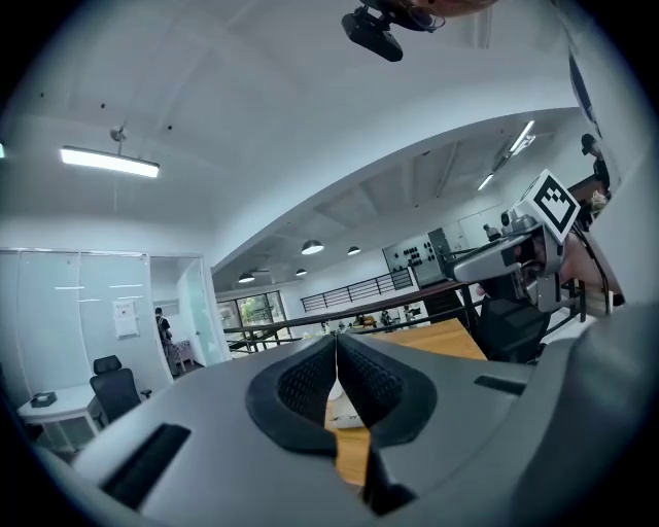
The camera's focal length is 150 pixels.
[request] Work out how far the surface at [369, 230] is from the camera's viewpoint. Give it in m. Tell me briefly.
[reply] The distance from the camera to the surface at [369, 230] is 7.27 m.
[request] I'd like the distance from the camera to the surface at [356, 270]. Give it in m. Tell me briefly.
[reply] The surface at [356, 270] has a depth from the camera of 7.61 m.
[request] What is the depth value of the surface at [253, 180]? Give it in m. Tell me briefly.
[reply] The z-distance from the camera to the surface at [253, 180] is 1.94 m.
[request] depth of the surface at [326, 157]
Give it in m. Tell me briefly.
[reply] The estimated depth of the surface at [326, 157] from the camera is 1.41 m.
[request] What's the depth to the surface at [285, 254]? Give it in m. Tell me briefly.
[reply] The depth of the surface at [285, 254] is 6.91 m.
